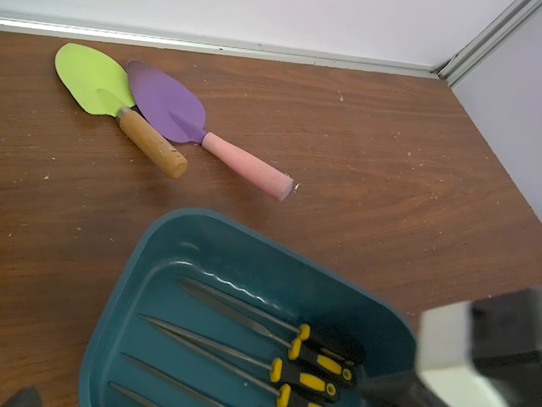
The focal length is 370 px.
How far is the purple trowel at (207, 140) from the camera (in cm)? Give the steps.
Actual span: about 20.5 cm
Edge pixels: (126, 70), (275, 198)
Span in pixels = sqrt((275 - 126)^2 + (198 - 70)^2) = 196 px
Depth = focal length * actual span / span in pixels = 370 * 20.5 / 196 = 38.7 cm
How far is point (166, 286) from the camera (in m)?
0.309
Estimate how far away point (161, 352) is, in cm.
28.5
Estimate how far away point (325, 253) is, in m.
0.395
